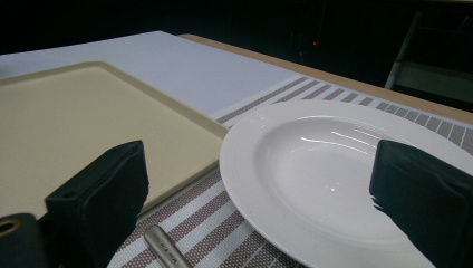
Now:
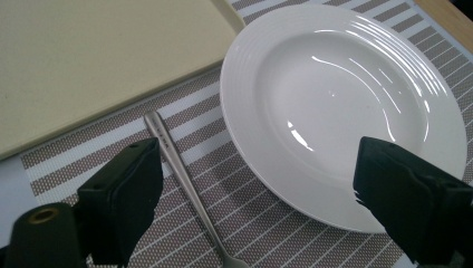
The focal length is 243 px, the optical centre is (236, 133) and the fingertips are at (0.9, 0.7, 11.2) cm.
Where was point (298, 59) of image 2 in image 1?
[289, 144]
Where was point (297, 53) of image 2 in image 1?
[287, 139]
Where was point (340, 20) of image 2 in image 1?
[318, 107]
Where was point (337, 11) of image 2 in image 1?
[313, 102]
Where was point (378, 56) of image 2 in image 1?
[361, 126]
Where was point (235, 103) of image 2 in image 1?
[242, 188]
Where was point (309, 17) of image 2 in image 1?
[290, 110]
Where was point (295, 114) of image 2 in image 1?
[304, 190]
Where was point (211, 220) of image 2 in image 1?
out of view
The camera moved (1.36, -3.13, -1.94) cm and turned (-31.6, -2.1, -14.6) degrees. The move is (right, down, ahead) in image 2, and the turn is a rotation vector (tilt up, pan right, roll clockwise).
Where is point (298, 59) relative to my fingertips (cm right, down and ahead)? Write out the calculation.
Same point in image 1: (289, 144)
Lens distortion: small
Without the rotation = (289, 144) rotated by (31.6, 2.1, 14.6) degrees = (319, 17)
Disparity in y = 17 - 59 = -42 px
Pixels from centre = 17 - 133 = -116 px
Depth = (focal length * move down - pixels from centre * move ahead) / disparity = (243 * (-3.13) - (-116) * (-1.94)) / (-42) = (-760.59 - 225.04) / (-42) = -985.63 / (-42) = 23.5 cm
Right of the camera = (x - centre x) * depth / focal length = (298 - 236) * 23.5 / 243 = 6.0 cm
Down from the camera = (y - centre y) * depth / focal length = (59 - 133) * 23.5 / 243 = -7.2 cm
Offset = (right, down, depth) - fingertips = (6.0, -7.2, 23.5) - (0.9, 0.7, 11.2) = (5.1, -7.9, 12.3) cm
Would the fingertips close on that exact spot? no
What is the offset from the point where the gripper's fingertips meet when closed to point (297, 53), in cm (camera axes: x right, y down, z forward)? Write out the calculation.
Same point in image 1: (287, 139)
Lens distortion: small
Without the rotation = (287, 139) rotated by (31.6, 2.1, 14.6) degrees = (320, 10)
Disparity in y = 10 - 53 = -43 px
Pixels from centre = 10 - 133 = -123 px
Depth = (focal length * move down - pixels from centre * move ahead) / disparity = (243 * (-3.13) - (-123) * (-1.94)) / (-43) = (-760.59 - 238.62) / (-43) = -999.21 / (-43) = 23.2 cm
Right of the camera = (x - centre x) * depth / focal length = (297 - 236) * 23.2 / 243 = 5.8 cm
Down from the camera = (y - centre y) * depth / focal length = (53 - 133) * 23.2 / 243 = -7.6 cm
Offset = (right, down, depth) - fingertips = (5.8, -7.6, 23.2) - (0.9, 0.7, 11.2) = (4.9, -8.3, 12.0) cm
Would the fingertips close on that exact spot? no
